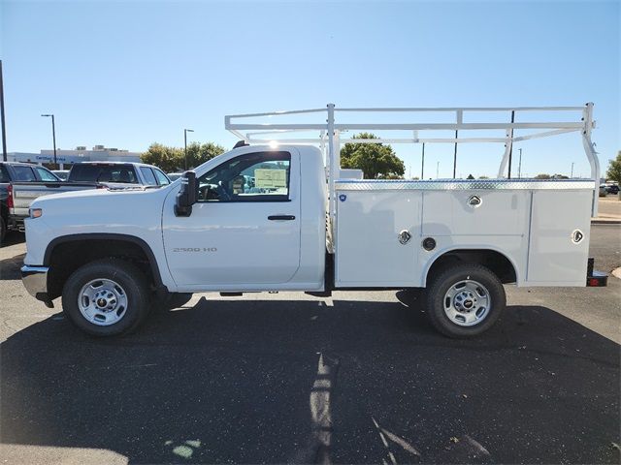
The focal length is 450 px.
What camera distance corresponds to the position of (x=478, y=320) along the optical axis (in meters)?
4.77

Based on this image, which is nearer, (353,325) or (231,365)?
(231,365)

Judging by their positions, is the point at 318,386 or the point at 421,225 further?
the point at 421,225

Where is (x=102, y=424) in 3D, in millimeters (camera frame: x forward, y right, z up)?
(3162, -1474, -1364)

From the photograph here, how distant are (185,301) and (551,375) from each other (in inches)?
167

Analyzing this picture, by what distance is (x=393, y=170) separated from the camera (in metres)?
41.6

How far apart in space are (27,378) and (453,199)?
14.0 feet

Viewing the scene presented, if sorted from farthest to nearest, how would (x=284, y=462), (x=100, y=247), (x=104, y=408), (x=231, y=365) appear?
(x=100, y=247)
(x=231, y=365)
(x=104, y=408)
(x=284, y=462)

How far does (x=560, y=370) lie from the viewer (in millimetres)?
4078

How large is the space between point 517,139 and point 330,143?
9.79ft

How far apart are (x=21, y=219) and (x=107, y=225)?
21.3 ft

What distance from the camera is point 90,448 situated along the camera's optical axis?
2.90m

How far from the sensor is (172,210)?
15.0ft

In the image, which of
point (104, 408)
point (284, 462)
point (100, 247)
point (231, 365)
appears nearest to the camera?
point (284, 462)

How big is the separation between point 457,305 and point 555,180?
1623 mm

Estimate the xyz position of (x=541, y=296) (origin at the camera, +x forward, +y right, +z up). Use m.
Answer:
(6.66, 3.45, -0.96)

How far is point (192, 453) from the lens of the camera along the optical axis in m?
2.83

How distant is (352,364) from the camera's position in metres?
4.14

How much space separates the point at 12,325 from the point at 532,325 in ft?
19.9

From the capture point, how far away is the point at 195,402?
136 inches

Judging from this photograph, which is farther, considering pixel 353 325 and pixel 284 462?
pixel 353 325

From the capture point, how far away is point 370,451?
2.86 meters

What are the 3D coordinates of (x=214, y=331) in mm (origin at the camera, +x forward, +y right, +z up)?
(5023, -1075, -1119)
